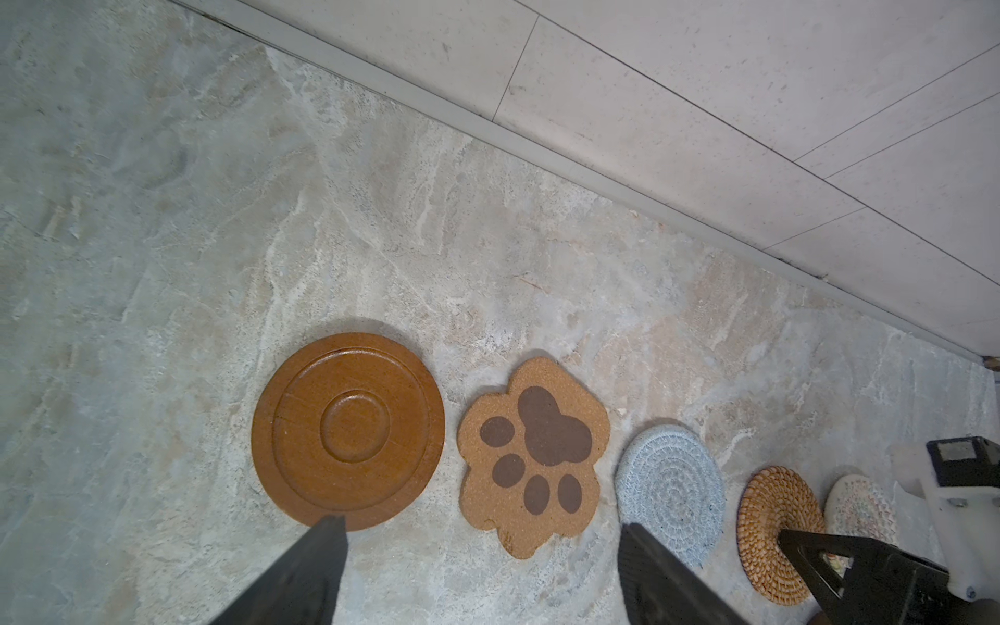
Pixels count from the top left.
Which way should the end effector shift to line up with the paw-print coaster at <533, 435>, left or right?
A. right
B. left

A

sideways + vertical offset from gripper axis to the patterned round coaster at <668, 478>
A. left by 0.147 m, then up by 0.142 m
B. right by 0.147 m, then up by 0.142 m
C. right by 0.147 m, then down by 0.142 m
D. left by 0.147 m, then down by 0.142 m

C

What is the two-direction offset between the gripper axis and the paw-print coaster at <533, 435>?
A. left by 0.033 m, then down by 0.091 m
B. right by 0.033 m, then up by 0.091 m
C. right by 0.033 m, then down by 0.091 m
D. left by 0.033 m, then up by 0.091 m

C

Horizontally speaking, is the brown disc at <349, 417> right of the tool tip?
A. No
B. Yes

A

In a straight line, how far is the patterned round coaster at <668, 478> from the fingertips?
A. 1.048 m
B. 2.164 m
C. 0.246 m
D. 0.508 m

C

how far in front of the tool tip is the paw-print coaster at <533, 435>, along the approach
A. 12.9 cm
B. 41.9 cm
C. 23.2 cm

A

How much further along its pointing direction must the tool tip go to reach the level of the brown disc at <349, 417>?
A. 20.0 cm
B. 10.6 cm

B

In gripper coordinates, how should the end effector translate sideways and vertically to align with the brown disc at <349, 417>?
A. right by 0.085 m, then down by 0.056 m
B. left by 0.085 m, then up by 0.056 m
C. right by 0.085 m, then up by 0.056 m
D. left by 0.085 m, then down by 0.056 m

D

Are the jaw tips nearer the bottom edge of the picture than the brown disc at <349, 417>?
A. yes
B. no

A

